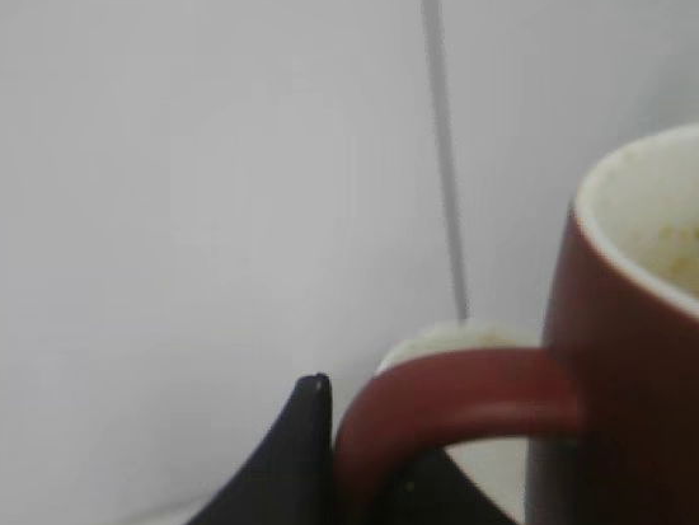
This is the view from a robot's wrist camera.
camera-to-surface at (292,206) distance: 12.4 inches
depth to the surface at (570,10): 12.3 inches
measured depth of the surface at (571,141): 13.4 inches
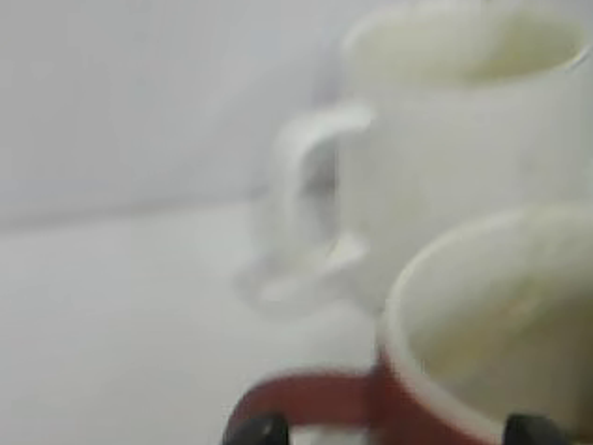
camera-to-surface at (328,202) distance: 13.3 inches
depth to the surface at (483,232): 8.2 inches
measured depth of the surface at (206,290): 13.3 inches
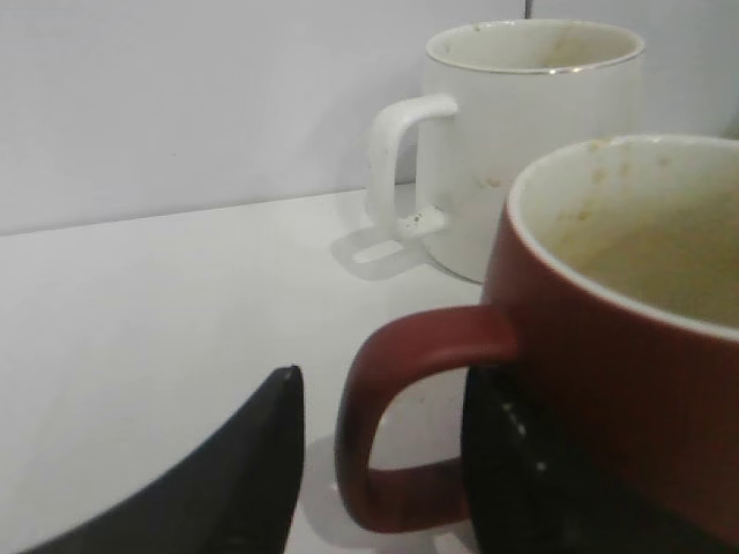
camera-to-surface at (358,326) distance: 8.3 inches
depth to the surface at (611,532): 2.5 inches
measured depth of the surface at (13,484): 6.3 inches
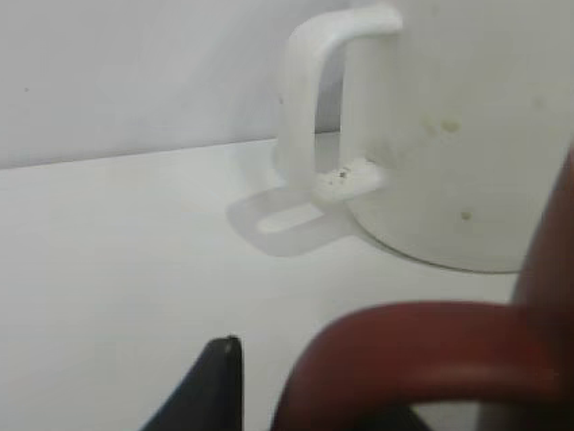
camera-to-surface at (73,304) distance: 7.4 inches
depth to the surface at (246,304): 7.3 inches
measured depth of the surface at (450,135): 7.1 inches
